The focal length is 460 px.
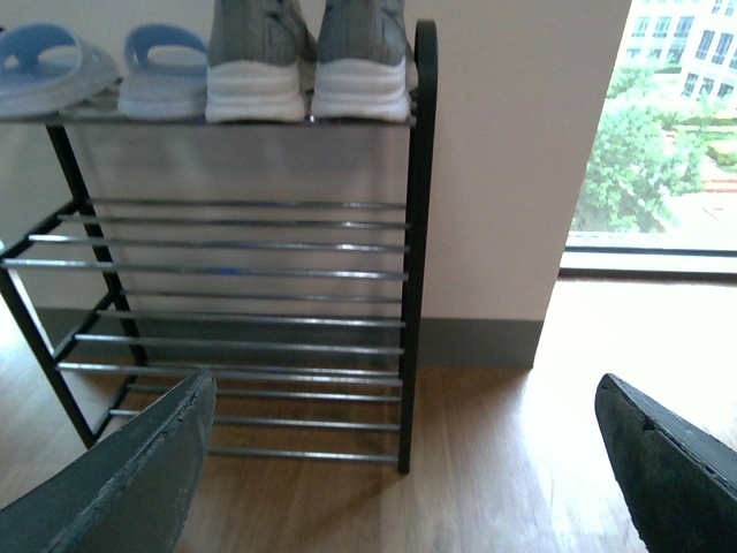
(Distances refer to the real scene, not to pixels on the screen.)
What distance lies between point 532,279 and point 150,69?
24.13 inches

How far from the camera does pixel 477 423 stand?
768mm

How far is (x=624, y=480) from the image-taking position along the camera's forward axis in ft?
0.29

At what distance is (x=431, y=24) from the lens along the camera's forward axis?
0.43 metres

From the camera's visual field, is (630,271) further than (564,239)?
Yes

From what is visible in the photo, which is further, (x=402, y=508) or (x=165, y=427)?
(x=402, y=508)

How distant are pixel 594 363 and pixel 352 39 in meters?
0.77

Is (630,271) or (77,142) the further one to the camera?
(630,271)

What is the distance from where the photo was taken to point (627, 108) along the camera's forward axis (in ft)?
3.21

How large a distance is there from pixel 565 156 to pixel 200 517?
0.70m

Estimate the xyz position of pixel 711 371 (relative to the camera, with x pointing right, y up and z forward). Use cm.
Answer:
(66.5, -17.4, 88.2)

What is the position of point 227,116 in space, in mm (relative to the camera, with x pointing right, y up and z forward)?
(-126, 147, 407)

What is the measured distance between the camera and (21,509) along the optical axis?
2.40 inches

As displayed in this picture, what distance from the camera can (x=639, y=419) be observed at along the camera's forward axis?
0.275 feet

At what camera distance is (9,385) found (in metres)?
0.85

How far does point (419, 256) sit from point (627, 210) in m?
0.85

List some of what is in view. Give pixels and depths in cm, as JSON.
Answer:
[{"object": "shoe rack", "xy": [415, 230], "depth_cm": 48.1}]

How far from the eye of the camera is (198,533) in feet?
2.01
